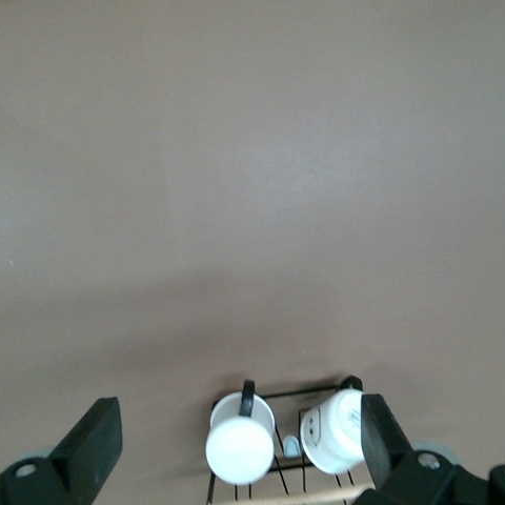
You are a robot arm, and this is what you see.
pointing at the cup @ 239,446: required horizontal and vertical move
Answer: 2.3cm left, 22.1cm down
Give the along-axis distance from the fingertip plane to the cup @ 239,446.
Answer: 32.3cm
